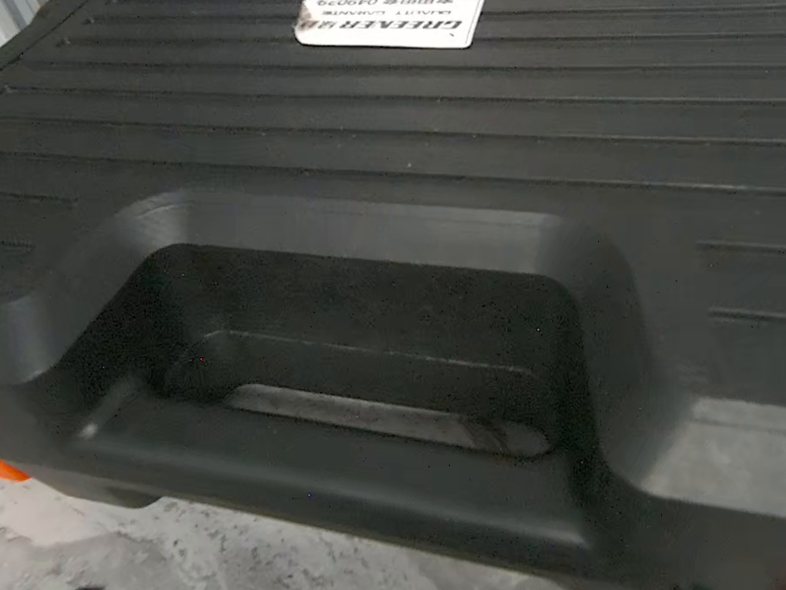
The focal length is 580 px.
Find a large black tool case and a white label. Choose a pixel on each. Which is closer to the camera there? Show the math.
Large black tool case: at (769, 233), depth ≈ 11.3 cm
White label: at (407, 17), depth ≈ 19.6 cm
Depths: 11.3 < 19.6
Closer: large black tool case
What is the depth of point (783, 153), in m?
0.127
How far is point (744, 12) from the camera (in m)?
0.171
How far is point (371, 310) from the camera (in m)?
0.148
